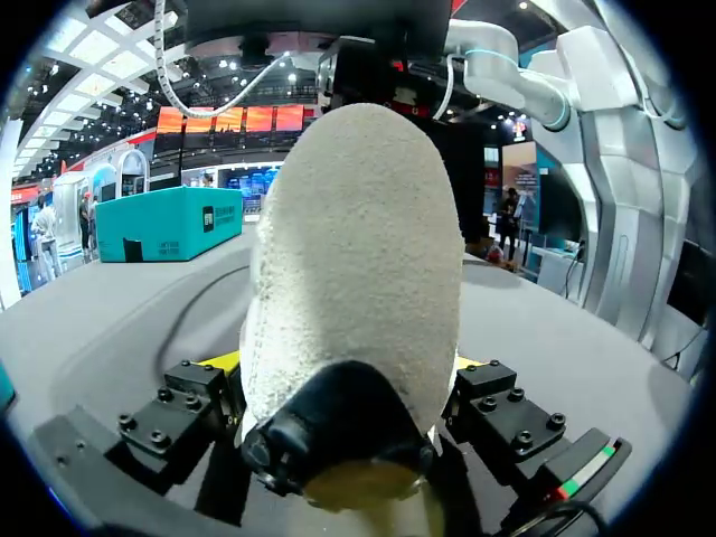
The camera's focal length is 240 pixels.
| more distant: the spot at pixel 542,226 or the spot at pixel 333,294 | spot at pixel 542,226 |
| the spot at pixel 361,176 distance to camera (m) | 0.068 |
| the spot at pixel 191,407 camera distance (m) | 0.053 |
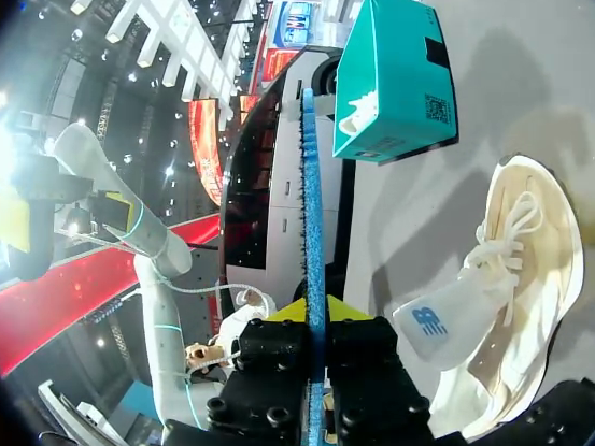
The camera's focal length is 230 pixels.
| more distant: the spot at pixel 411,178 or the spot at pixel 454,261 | spot at pixel 411,178 |
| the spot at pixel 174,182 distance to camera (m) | 5.866 |
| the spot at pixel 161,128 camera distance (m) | 4.868 |
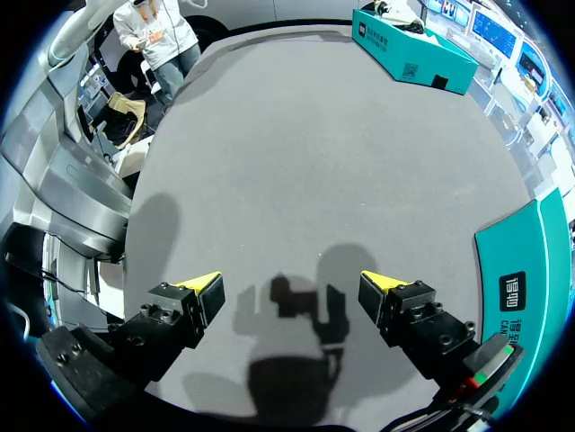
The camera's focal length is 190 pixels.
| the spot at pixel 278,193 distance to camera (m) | 0.261 |
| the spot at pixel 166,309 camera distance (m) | 0.062 |
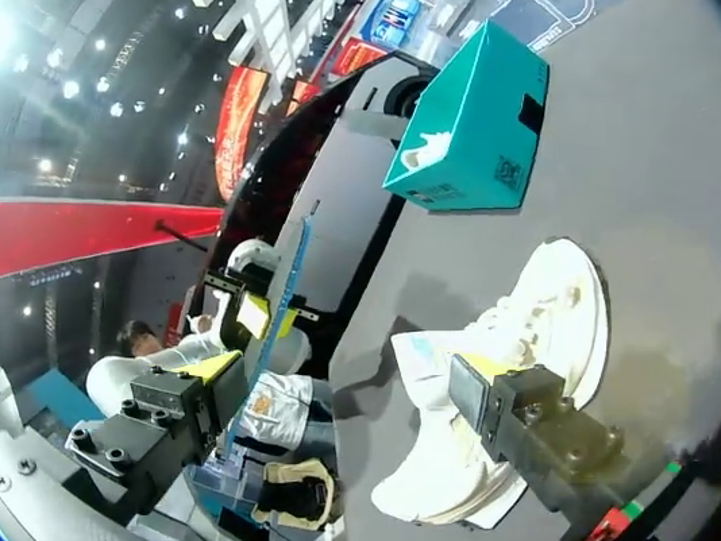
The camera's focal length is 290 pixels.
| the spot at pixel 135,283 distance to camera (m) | 5.367 |
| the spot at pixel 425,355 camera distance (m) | 0.183 |
